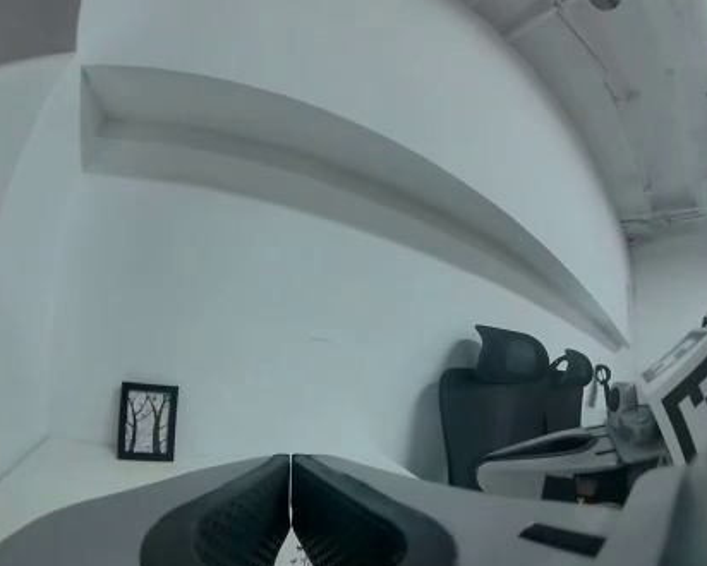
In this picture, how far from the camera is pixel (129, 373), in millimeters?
350 millimeters.
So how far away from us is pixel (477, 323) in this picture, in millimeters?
910 millimeters.
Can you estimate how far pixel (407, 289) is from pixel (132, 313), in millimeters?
673 millimeters.
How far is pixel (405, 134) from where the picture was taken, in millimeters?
562 millimeters.
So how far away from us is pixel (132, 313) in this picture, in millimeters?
374 millimeters.
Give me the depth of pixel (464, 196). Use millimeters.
723 millimeters.
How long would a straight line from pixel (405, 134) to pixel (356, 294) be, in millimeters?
382 millimeters.
